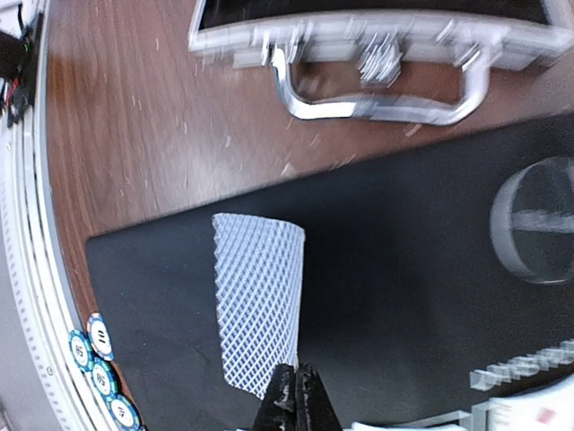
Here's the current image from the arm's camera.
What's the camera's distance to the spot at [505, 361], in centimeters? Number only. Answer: 12.3
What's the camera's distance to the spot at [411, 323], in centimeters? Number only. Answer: 13.9
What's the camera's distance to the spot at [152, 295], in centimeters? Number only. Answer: 17.6
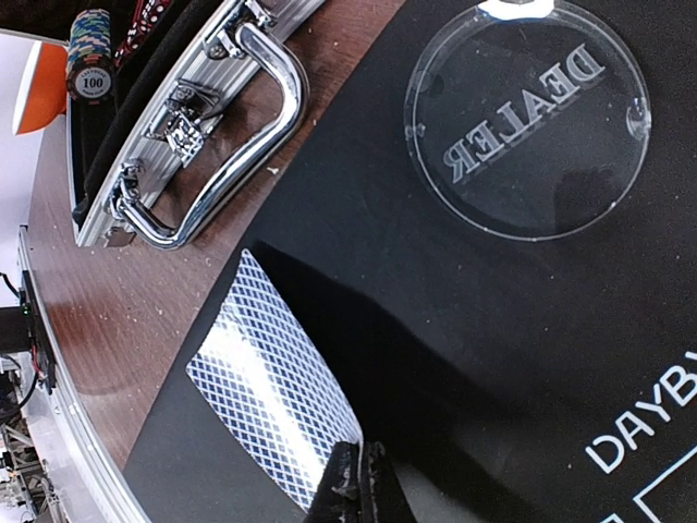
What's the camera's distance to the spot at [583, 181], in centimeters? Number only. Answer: 7.3
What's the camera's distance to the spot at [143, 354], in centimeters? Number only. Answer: 18.6
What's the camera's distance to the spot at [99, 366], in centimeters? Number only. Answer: 23.1
